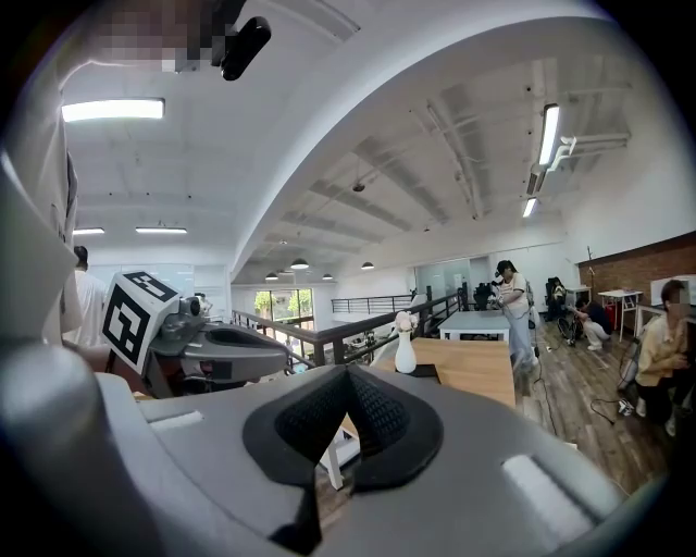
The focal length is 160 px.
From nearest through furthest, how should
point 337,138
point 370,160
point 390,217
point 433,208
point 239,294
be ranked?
point 337,138, point 370,160, point 433,208, point 390,217, point 239,294

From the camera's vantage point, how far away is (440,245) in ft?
19.18

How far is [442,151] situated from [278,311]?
7.12m

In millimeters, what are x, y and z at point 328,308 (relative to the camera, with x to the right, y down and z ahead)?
(-789, 1131, 6941)

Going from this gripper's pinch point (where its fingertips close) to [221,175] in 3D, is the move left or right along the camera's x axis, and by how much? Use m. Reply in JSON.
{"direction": "left", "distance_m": 2.368}

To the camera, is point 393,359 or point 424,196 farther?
point 424,196

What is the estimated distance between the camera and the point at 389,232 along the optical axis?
6.52 metres

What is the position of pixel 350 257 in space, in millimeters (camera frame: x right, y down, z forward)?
(151, -1135, 7474)

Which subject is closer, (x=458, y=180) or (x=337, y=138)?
(x=337, y=138)

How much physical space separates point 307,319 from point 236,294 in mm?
3194

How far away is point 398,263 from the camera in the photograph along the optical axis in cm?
685.3

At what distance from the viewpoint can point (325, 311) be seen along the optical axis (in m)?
6.83

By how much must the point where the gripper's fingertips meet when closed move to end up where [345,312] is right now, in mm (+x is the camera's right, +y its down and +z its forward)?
(-84, 1255, 6789)

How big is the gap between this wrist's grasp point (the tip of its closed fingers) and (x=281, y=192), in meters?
1.55

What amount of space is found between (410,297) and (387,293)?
3.270 ft

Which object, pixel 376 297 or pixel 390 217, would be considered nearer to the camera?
pixel 390 217

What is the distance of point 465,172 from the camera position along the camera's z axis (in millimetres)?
2530

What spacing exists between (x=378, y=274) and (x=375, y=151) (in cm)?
504.4

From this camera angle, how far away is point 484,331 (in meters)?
1.43

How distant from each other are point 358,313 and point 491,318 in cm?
534.3

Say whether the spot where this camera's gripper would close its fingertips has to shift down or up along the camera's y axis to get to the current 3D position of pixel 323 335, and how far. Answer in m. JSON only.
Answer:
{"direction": "down", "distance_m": 0.276}

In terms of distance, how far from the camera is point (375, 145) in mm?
2360

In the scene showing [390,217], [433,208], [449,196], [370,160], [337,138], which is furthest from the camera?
[390,217]

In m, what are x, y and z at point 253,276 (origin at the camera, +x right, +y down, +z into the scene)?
(-4.055, -0.224, 6.577)

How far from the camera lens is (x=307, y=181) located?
3.912ft

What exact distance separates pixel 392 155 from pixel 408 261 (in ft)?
15.35

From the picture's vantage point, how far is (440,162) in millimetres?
2627
